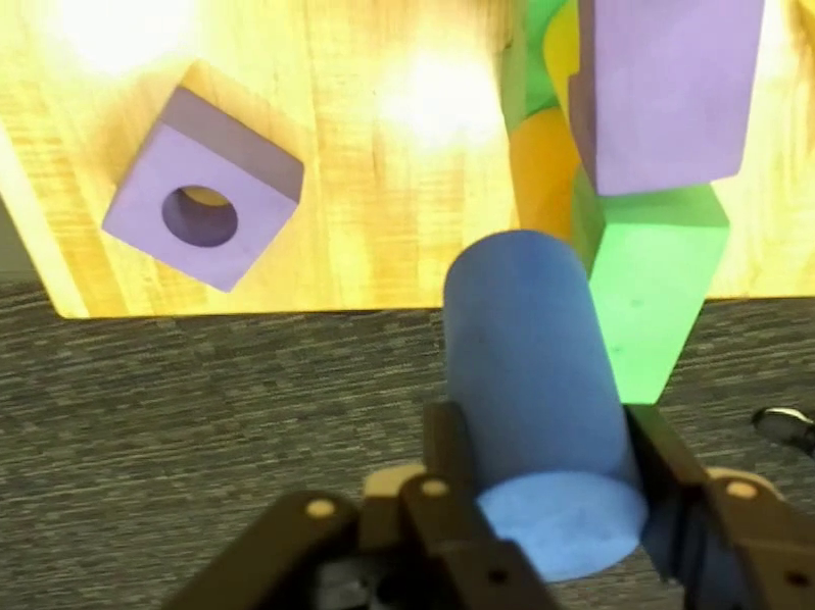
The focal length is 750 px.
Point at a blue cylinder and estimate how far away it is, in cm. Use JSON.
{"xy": [524, 325], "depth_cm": 16.9}
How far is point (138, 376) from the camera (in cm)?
222.2
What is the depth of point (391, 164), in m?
0.41
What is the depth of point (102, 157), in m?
0.41
